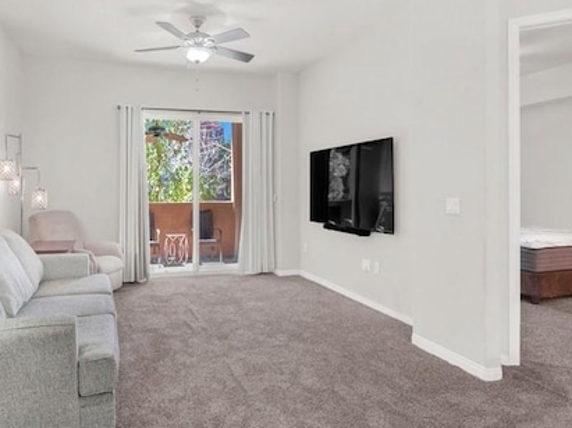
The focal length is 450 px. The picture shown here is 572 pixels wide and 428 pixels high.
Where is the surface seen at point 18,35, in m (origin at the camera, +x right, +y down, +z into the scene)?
(-2.92, -1.96, 4.47)

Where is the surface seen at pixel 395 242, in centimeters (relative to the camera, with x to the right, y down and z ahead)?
(105, 27, 457)

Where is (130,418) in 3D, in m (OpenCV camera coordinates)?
(-0.84, 1.09, 2.36)

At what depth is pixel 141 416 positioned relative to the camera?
7.87ft

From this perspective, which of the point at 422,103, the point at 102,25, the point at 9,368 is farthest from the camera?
the point at 102,25

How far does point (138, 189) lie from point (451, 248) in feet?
13.0

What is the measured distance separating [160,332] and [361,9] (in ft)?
11.4

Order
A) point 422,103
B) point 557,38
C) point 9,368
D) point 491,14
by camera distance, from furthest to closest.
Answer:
point 557,38 → point 422,103 → point 491,14 → point 9,368

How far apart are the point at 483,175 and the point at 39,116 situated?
5026 mm

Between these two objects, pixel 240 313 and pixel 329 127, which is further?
pixel 329 127

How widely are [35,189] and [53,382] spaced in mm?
4033

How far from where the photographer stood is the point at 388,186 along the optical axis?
4.54 metres

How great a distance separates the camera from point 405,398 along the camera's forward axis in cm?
278

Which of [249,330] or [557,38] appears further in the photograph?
[557,38]

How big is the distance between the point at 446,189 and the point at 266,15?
7.79 ft

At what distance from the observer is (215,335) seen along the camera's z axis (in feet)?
12.3

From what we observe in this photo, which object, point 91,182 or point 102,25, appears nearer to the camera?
point 102,25

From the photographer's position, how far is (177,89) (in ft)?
19.7

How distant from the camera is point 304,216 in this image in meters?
6.44

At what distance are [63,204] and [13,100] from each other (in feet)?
4.67

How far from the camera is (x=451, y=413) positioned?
2.63m

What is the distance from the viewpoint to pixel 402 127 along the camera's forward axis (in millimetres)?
4381

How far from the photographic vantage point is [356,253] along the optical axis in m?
5.19
